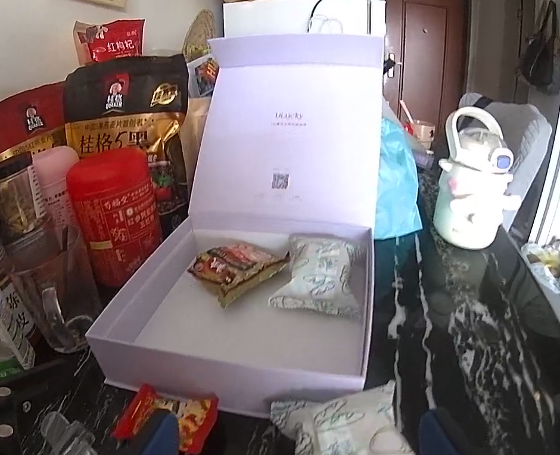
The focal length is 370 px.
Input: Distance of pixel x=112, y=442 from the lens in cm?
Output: 22.7
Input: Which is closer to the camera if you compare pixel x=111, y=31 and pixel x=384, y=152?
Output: pixel x=384, y=152
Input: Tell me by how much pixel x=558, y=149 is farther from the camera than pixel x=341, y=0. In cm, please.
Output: 58.7
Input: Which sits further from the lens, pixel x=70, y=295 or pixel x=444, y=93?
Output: pixel x=444, y=93
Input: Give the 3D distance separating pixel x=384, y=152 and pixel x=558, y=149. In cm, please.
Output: 180.6
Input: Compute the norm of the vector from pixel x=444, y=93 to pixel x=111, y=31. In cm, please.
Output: 386.4
